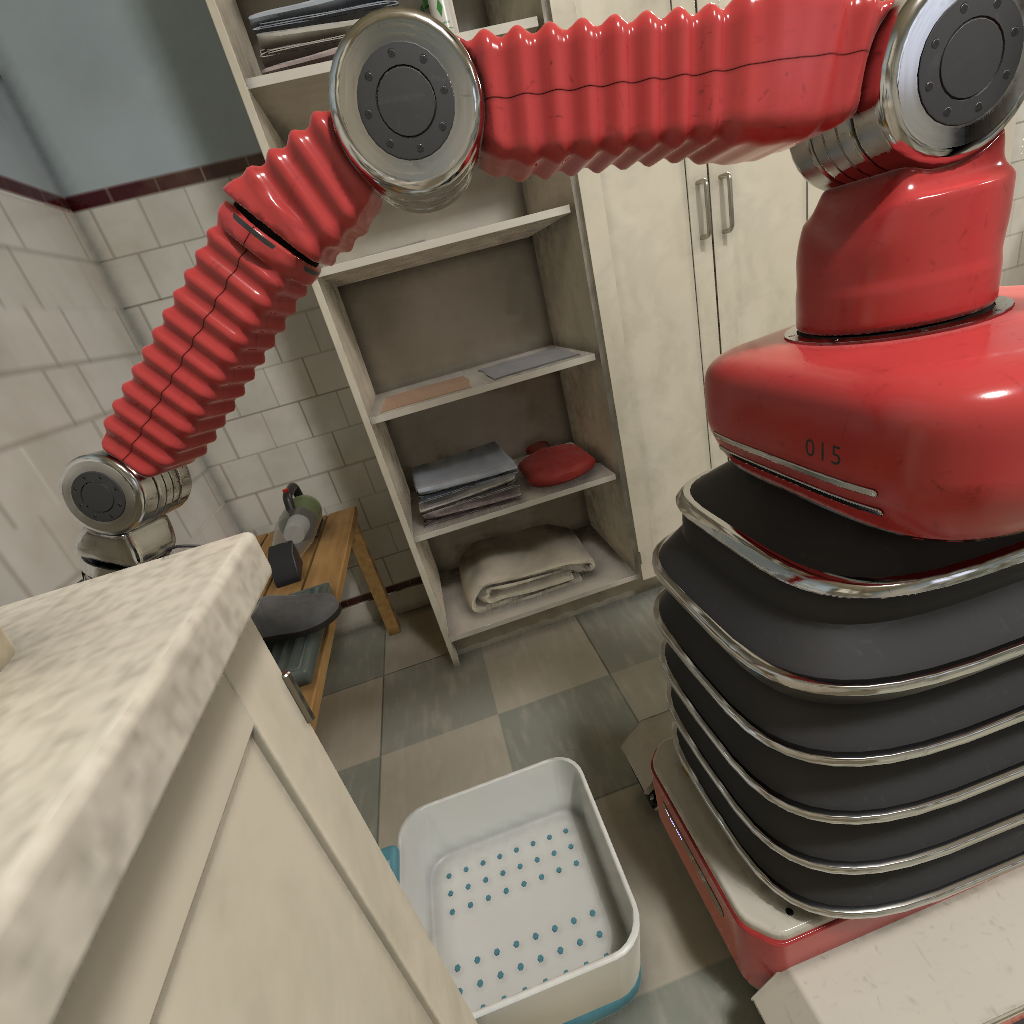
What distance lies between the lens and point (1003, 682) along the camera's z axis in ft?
1.507

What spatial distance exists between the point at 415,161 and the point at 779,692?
1.822 ft

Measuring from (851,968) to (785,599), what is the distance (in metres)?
0.488

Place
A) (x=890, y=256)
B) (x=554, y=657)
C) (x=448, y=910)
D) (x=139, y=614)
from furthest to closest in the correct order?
(x=554, y=657) → (x=448, y=910) → (x=890, y=256) → (x=139, y=614)

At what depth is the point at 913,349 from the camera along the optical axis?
0.392 m

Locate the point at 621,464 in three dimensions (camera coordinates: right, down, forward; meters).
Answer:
(0.294, -0.127, 1.349)

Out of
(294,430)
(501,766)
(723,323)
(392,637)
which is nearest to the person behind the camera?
(501,766)

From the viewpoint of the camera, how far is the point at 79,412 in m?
1.036

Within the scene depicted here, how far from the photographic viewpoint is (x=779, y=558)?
1.547ft

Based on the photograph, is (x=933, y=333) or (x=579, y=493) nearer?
(x=933, y=333)

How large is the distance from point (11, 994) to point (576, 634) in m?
1.433

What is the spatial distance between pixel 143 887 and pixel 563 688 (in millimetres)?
1213

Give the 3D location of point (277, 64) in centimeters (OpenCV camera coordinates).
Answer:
(-44.3, -84.5, 95.1)

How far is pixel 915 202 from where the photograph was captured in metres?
0.387

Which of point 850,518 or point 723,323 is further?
point 723,323

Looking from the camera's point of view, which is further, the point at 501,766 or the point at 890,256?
the point at 501,766

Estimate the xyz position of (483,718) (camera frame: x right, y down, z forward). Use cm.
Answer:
(-7.2, 52.2, 127.3)

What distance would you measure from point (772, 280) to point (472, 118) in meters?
1.151

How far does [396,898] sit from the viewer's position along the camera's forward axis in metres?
0.375

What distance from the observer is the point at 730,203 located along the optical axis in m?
1.113

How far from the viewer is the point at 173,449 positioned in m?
0.433

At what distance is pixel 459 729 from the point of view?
1.260 metres

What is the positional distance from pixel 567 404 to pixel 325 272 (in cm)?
83.7
